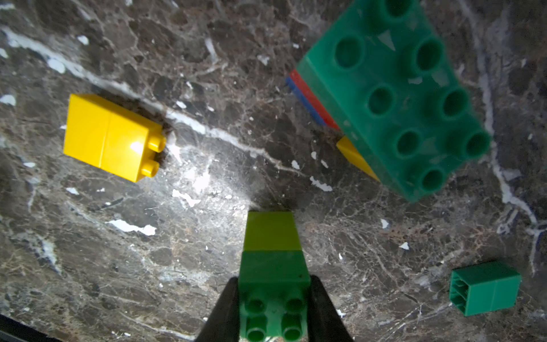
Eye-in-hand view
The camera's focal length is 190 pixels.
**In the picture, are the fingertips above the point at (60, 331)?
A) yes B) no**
A

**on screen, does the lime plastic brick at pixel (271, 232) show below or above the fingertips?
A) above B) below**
A

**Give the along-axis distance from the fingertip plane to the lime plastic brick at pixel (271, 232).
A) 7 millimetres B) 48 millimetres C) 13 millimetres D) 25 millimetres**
D

